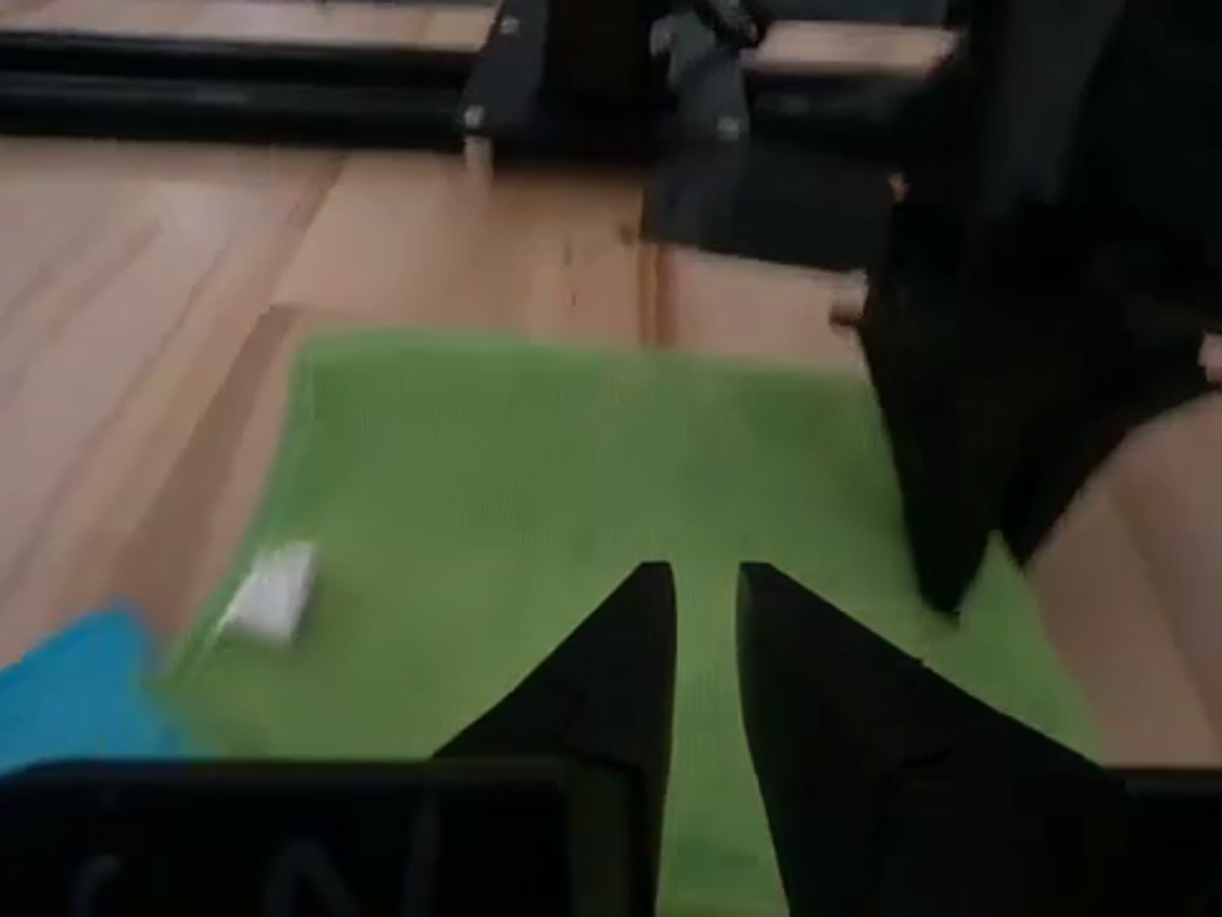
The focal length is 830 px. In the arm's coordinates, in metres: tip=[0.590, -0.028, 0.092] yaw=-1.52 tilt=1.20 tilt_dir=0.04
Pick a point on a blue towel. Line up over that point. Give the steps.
Blue towel: at (62, 709)
Spot straight below the gripper: (683, 867)
Error right in the image ≈ -0.138 m
Error up in the image ≈ 0.030 m
Image right, in the arm's axes = (cos(yaw), sin(yaw)) = (cos(-1.52), sin(-1.52)) = (0.051, -0.999)
Image up, in the arm's axes = (-sin(yaw), cos(yaw)) = (0.999, 0.051)
Move = error right · image right + error up · image up = -0.138 · (0.051, -0.999) + 0.030 · (0.999, 0.051) = (0.023, 0.139) m
Target = tip + move = (0.590, -0.028) + (0.023, 0.139) = (0.613, 0.111) m
Distance to move = √(0.023² + 0.139²) = 0.141 m
Lined up already (within 0.02 m)? 0.141 ≥ 0.02, so no
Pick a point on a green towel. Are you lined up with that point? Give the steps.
Green towel: at (497, 467)
Spot straight below the gripper: (683, 867)
Error right in the image ≈ -0.051 m
Error up in the image ≈ 0.109 m
Image right, in the arm's axes = (cos(yaw), sin(yaw)) = (cos(-1.52), sin(-1.52)) = (0.051, -0.999)
Image up, in the arm's axes = (-sin(yaw), cos(yaw)) = (0.999, 0.051)
Move = error right · image right + error up · image up = -0.051 · (0.051, -0.999) + 0.109 · (0.999, 0.051) = (0.106, 0.057) m
Target = tip + move = (0.590, -0.028) + (0.106, 0.057) = (0.696, 0.029) m
Distance to move = √(0.106² + 0.057²) = 0.120 m
Lined up (within 0.02 m)? 0.120 ≥ 0.02, so no
